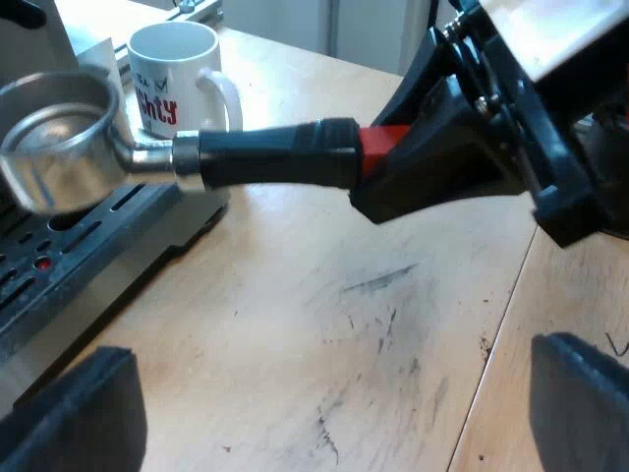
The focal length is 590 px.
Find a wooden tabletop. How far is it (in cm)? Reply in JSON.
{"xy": [373, 324], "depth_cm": 43.6}
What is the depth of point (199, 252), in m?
0.48
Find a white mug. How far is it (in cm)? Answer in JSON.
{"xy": [177, 74], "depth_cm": 51.7}
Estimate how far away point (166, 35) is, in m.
0.57
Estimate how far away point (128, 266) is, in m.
0.41
